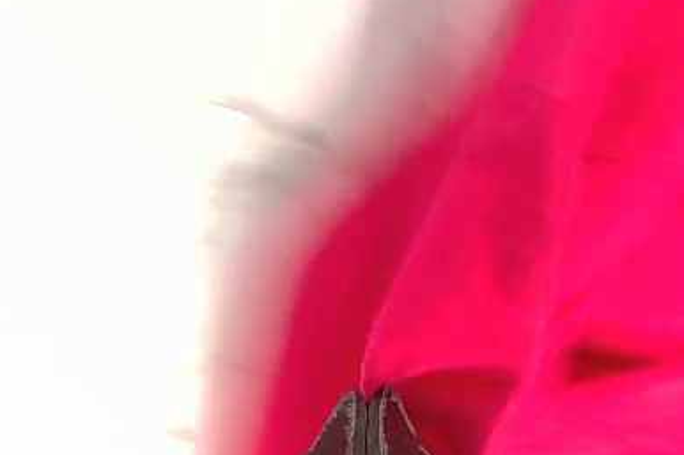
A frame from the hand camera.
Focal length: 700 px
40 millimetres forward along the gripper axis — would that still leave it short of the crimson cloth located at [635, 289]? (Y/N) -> Y
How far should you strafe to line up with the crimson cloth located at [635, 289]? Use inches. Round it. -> right by 3
